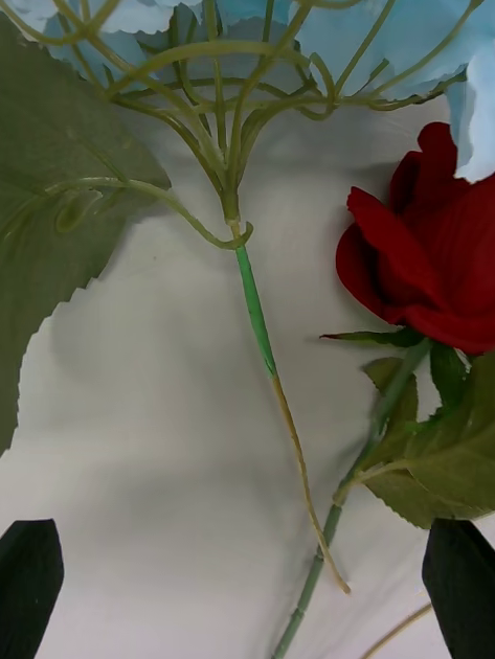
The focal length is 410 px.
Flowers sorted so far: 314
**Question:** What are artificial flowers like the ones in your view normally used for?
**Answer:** They are normally used for decoration.

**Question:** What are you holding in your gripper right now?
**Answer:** Nothing

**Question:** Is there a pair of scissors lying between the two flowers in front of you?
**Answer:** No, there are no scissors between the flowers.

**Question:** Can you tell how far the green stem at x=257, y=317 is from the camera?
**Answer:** About 14.3 cm.

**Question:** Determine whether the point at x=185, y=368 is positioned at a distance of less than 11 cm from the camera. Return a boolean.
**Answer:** False

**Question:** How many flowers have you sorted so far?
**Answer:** I have sorted 314 flowers so far.

